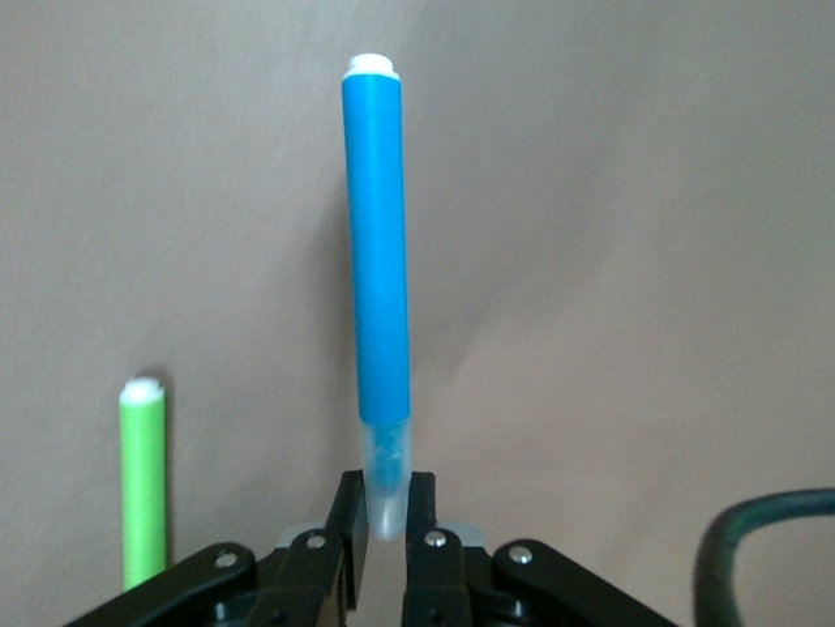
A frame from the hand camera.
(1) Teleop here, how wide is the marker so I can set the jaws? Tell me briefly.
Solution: Close to 1.3 cm.
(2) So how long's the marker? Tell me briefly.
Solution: around 12.9 cm
